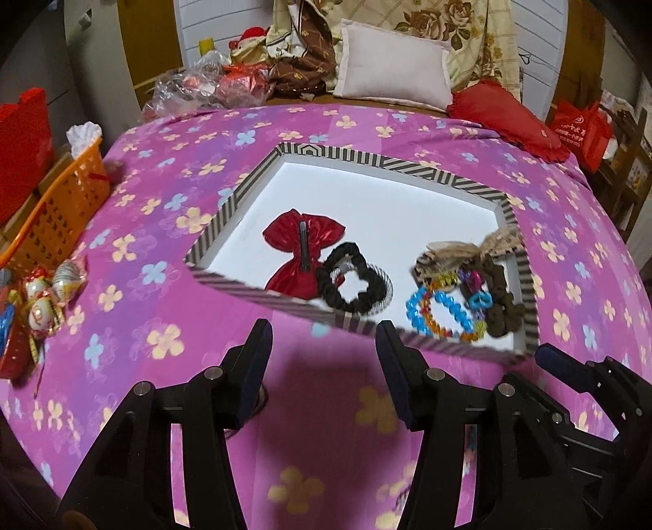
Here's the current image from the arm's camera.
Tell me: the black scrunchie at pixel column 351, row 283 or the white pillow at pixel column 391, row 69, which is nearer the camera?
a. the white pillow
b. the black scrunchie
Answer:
b
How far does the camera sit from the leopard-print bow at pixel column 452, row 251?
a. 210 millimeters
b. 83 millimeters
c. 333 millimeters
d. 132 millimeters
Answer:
a
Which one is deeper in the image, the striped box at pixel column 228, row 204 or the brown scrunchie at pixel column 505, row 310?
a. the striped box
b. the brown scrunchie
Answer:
a
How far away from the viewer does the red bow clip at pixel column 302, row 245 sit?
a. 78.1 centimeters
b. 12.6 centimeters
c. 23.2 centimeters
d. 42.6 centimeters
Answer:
c
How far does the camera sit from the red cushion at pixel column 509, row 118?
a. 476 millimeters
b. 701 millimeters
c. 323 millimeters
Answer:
a
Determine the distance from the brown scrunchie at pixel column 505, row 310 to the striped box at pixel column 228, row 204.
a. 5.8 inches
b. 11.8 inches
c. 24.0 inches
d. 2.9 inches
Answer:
b
